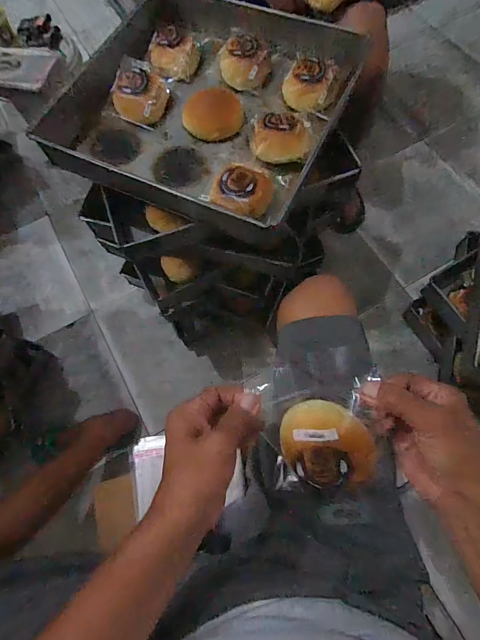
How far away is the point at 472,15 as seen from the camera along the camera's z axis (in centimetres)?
151.6

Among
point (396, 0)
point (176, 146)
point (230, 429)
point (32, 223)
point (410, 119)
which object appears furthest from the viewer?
point (396, 0)

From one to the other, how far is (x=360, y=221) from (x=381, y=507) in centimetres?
89.0

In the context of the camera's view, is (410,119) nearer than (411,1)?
Yes

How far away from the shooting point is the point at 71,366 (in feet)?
3.176

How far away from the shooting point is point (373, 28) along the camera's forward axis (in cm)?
72.6

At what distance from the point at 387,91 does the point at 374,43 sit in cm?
66.1

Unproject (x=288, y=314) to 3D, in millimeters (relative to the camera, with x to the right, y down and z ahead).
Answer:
(64, -8, 463)

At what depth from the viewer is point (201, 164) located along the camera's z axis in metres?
0.580

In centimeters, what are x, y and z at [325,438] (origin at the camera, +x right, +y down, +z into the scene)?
(7.8, 10.8, 32.0)

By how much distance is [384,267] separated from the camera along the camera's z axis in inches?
39.98

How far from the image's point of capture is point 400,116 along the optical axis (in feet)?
4.251

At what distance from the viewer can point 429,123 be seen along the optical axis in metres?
1.236

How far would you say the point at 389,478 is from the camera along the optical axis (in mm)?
369

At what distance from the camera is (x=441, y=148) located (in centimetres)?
119.8

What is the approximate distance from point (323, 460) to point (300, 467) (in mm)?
24

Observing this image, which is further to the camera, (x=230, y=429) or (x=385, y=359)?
(x=385, y=359)

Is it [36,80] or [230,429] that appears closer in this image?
[230,429]

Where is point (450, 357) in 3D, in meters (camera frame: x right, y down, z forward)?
(0.503, 0.090, 0.840)

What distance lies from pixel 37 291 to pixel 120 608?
97.7 centimetres

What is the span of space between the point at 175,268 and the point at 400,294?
0.639 metres

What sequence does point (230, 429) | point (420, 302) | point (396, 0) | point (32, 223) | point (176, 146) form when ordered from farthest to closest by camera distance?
point (396, 0)
point (32, 223)
point (420, 302)
point (176, 146)
point (230, 429)

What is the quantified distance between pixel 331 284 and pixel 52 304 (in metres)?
0.868
